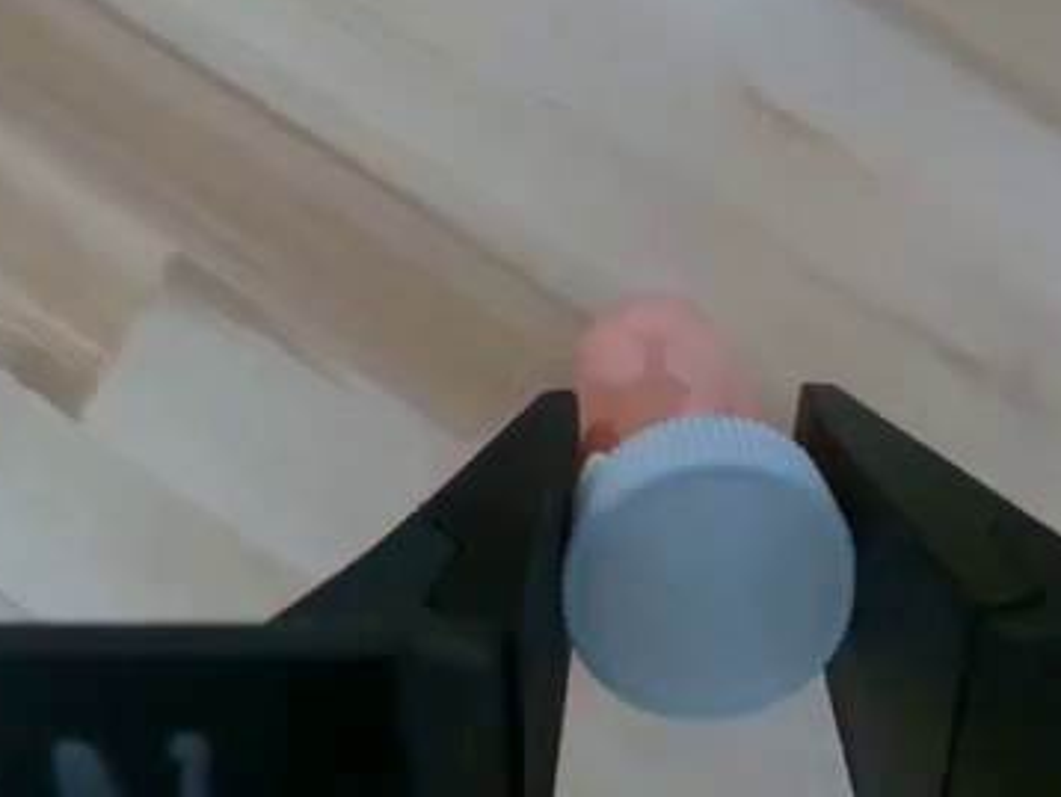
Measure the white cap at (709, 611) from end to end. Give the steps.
True span ≈ 2.6 cm
Opposite edges: (709, 419), (709, 718)
Span in the image = 718 − 419 = 299 px
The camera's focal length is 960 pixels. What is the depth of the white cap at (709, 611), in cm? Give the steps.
Depth = focal length × true span / span in the image = 960 × 2.6 / 299 = 8.3 cm
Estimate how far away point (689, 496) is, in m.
0.08
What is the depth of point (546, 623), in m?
0.08
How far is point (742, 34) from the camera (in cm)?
17.6
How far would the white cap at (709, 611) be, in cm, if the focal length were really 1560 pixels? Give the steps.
Depth = focal length × true span / span in the image = 1560 × 2.6 / 299 = 13.6 cm
